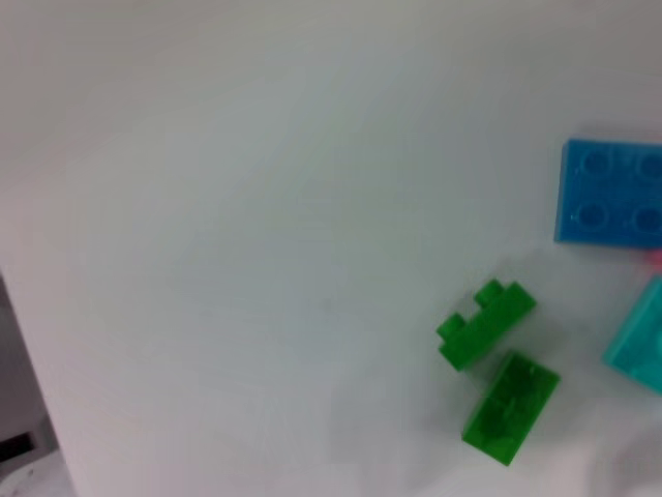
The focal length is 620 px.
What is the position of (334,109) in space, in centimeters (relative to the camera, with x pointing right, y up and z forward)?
(-0.1, 4.8, 20.9)

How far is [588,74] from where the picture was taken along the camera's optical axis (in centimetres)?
19.9

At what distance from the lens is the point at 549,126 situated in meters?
0.200

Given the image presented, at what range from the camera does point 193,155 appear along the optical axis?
0.705 feet

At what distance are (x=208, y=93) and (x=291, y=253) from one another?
6.2 centimetres

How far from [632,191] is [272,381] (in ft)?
0.410

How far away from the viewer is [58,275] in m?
0.218

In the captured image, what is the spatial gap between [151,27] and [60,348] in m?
0.115

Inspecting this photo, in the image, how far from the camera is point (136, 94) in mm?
219

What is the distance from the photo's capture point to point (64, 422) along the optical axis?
0.214 m

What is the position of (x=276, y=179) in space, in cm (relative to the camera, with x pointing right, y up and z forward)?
(-2.0, 2.4, 21.0)

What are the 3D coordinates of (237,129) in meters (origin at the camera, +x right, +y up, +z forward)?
(-0.034, 0.041, 0.213)

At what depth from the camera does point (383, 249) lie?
204 millimetres

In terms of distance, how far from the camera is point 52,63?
224mm

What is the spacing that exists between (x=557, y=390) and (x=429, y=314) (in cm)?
4.5

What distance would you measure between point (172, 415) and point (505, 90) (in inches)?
5.98

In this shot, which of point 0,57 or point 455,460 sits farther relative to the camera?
point 0,57

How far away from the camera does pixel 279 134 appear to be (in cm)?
21.1

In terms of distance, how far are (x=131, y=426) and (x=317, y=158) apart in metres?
0.108
